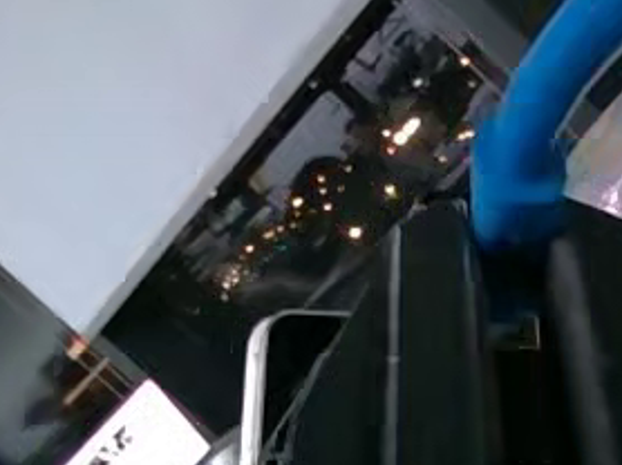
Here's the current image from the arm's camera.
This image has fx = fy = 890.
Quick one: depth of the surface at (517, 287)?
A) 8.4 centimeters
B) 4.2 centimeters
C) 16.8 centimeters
A)
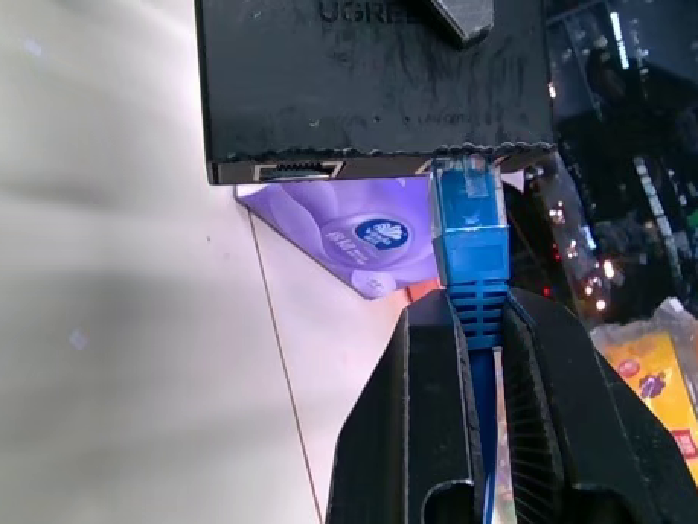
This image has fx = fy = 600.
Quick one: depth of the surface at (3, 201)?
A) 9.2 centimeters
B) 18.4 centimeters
B)
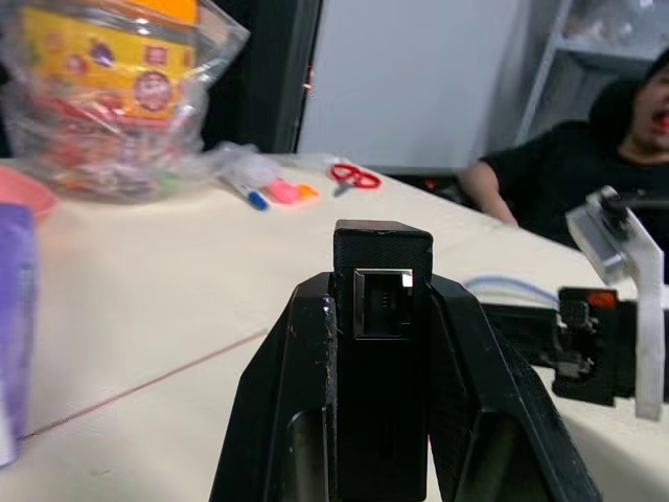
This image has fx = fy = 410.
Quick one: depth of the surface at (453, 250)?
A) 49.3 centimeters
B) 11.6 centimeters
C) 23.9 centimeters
A)
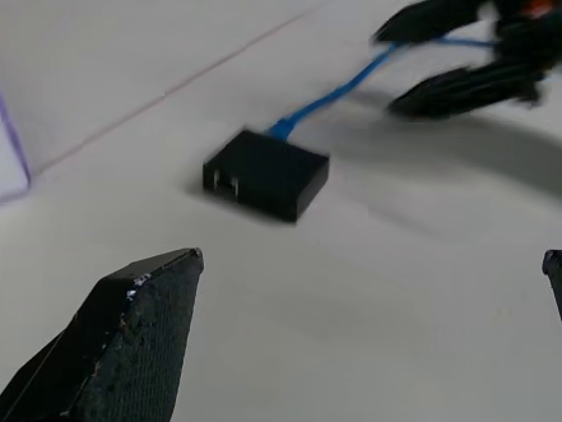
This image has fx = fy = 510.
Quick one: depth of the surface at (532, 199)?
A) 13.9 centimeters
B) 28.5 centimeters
B)
